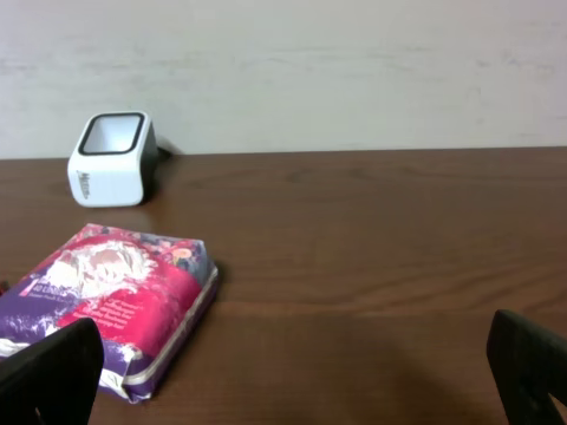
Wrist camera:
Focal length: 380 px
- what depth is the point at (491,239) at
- 15.7 inches or so.
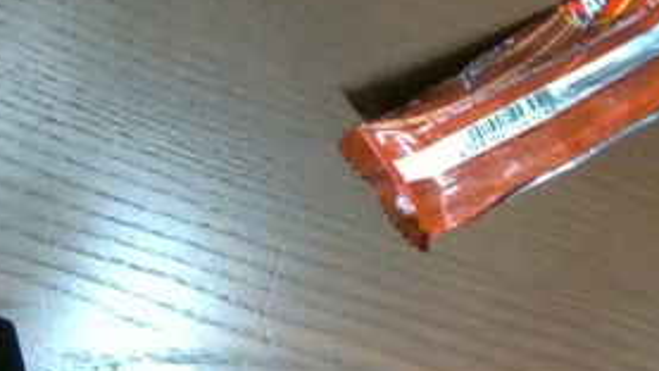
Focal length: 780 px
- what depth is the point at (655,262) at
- 11.7 inches or so.
